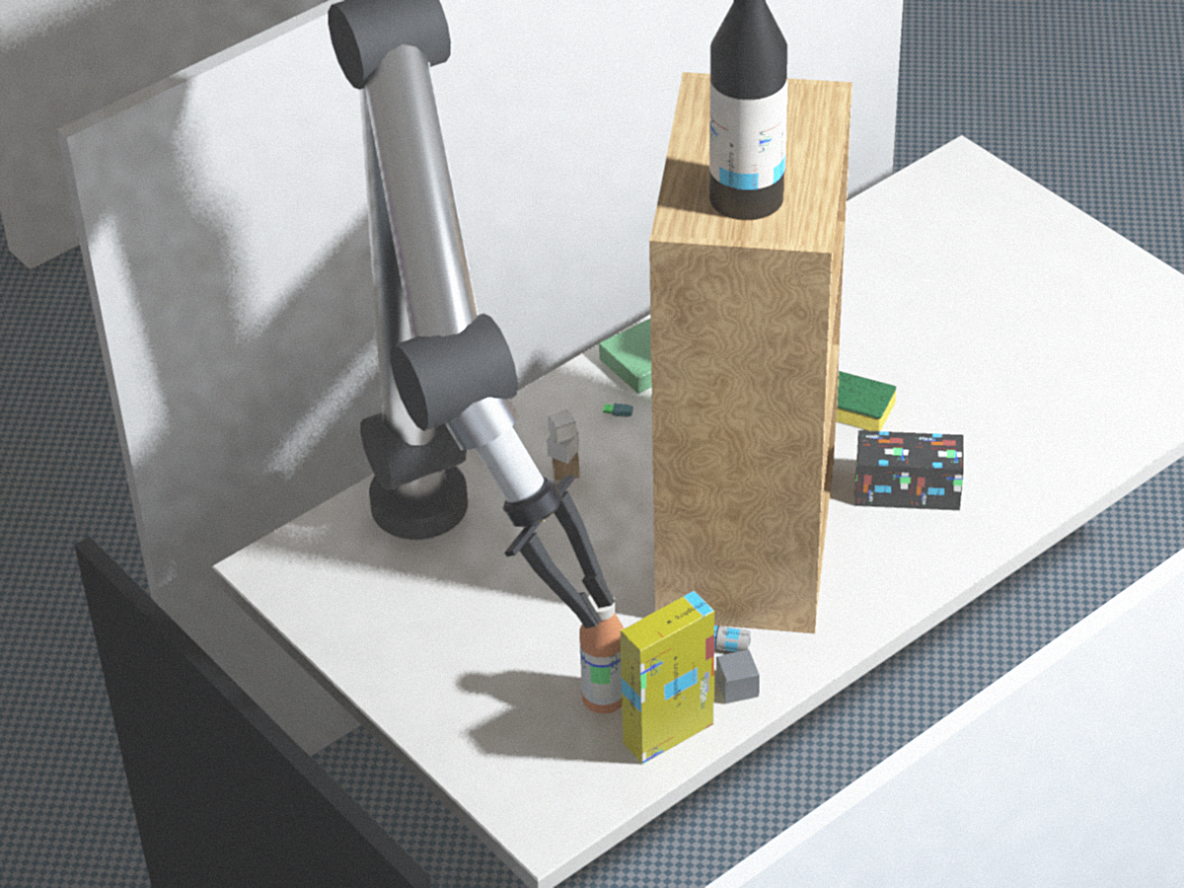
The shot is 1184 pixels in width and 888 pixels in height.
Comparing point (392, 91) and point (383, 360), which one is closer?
point (392, 91)

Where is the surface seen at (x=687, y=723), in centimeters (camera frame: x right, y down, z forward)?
(10.4, 30.5, 298.4)

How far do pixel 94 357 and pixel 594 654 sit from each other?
1682 mm

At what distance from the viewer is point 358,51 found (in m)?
2.704

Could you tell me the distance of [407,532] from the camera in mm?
3224

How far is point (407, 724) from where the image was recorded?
119.27 inches

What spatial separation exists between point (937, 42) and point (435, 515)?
2.090 m

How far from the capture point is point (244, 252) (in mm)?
3173

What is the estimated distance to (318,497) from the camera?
3.498 m

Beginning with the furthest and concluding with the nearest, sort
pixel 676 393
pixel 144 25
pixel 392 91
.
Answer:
pixel 144 25, pixel 676 393, pixel 392 91

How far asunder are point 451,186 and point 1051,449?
0.964 m

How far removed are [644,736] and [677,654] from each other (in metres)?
0.111

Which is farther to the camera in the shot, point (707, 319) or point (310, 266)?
point (310, 266)

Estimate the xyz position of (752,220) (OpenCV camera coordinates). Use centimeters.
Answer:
(16.2, -22.6, 276.6)

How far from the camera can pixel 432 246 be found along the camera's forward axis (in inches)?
105.10

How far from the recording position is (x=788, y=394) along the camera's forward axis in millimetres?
2863

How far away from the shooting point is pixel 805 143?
2856 millimetres
